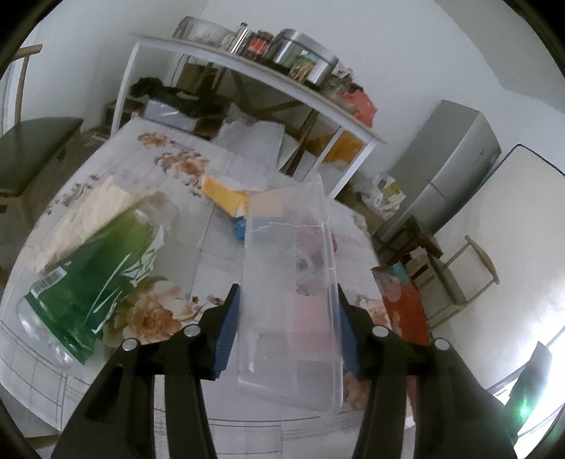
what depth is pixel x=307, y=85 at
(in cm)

65.5 cm from the camera.

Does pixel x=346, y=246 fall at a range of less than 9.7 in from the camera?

No

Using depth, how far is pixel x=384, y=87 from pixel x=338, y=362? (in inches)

They're about 85.4 in apart.

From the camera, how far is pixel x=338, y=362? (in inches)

Its depth is about 3.3 in.

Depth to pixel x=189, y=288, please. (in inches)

Maybe 8.6 in.

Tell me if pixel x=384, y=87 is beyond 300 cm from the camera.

No

